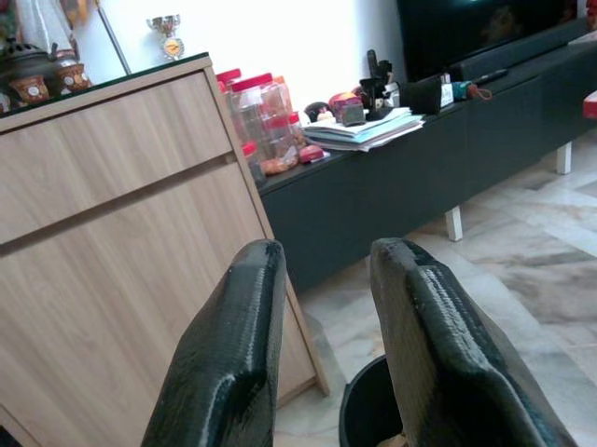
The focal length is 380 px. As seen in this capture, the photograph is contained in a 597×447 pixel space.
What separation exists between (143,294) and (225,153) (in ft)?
1.031

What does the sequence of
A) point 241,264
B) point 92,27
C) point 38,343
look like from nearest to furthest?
point 241,264
point 38,343
point 92,27

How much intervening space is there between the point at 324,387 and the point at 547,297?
0.704 metres

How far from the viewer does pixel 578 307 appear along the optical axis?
104.9cm

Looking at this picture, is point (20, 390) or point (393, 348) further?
point (20, 390)

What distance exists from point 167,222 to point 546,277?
112.9 cm

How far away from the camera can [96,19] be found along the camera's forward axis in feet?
3.316

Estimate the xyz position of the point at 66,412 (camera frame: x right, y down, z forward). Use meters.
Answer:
(-0.445, 0.362, 0.725)

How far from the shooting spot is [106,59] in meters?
1.047

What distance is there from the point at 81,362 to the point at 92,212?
290 millimetres

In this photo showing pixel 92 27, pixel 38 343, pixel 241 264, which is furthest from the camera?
pixel 92 27

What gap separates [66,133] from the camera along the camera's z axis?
605 mm

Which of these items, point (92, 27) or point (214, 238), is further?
point (92, 27)

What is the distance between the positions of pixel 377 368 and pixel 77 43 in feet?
3.581

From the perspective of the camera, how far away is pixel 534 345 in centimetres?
98.5

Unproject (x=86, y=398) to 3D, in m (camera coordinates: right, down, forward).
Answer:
(-0.414, 0.340, 0.734)

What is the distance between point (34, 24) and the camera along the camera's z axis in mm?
782

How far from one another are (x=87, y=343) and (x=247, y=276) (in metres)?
0.772

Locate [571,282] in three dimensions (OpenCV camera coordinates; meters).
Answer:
(0.813, 0.181, 1.138)

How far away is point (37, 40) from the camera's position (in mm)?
793

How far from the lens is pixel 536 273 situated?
1.207 metres

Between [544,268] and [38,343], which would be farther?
[544,268]

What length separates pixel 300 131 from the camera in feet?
3.784
